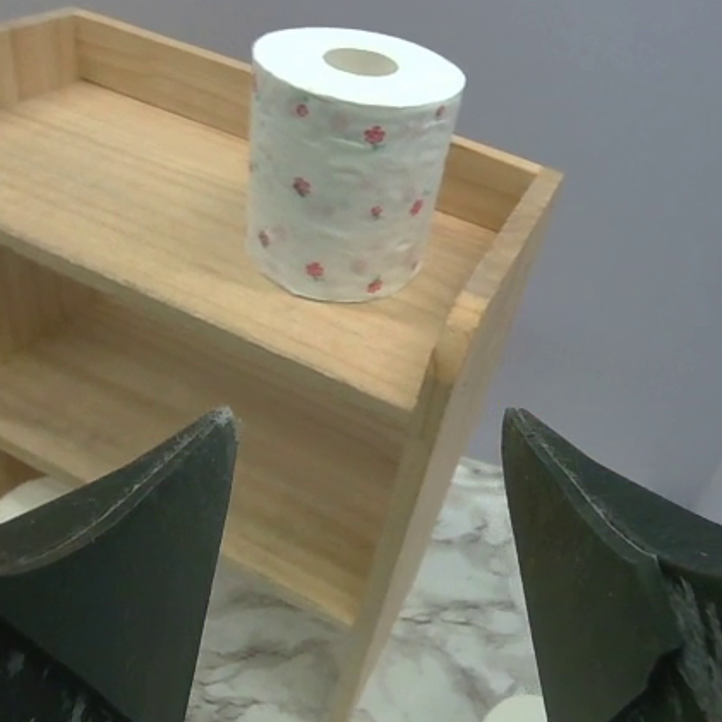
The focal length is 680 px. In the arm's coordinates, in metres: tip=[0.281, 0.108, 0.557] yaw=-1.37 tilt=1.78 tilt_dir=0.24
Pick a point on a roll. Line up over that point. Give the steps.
Roll: at (355, 108)
Where the gripper would land: (313, 684)
Offset right in the picture ≈ -0.009 m, ignoring height (the point only appears right of the landing spot because of the viewpoint)
Offset up in the picture ≈ 0.197 m
Picture right, in the arm's axes = (cos(yaw), sin(yaw)) = (cos(-1.37), sin(-1.37)) = (0.199, -0.980)
Picture up, in the arm's axes = (-sin(yaw), cos(yaw)) = (0.980, 0.199)
Move = offset right × picture right + offset up × picture up = -0.009 × (0.199, -0.980) + 0.197 × (0.980, 0.199) = (0.191, 0.048) m
Target = tip + move = (0.281, 0.108) + (0.191, 0.048) = (0.472, 0.156) m
Length of the move = √(0.191² + 0.048²) = 0.197 m
Already lined up (within 0.02 m)? 0.197 ≥ 0.02, so no
